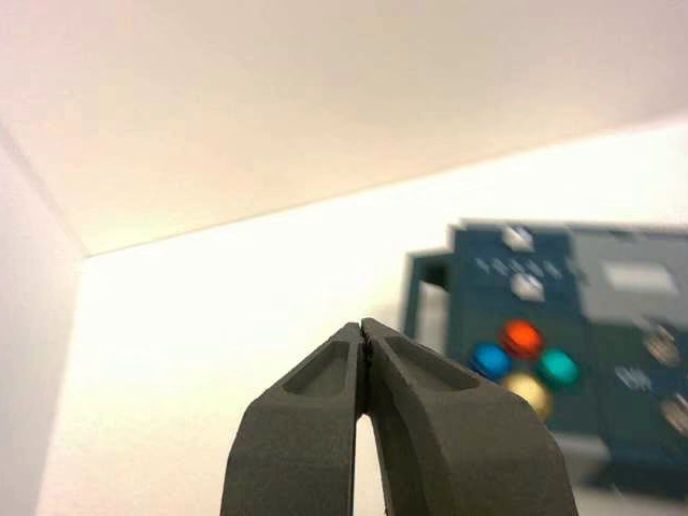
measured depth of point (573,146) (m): 0.648
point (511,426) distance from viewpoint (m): 0.076
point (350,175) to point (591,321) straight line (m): 0.340
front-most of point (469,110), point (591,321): point (591,321)
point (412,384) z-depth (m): 0.091
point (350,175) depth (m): 0.610
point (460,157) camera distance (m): 0.631
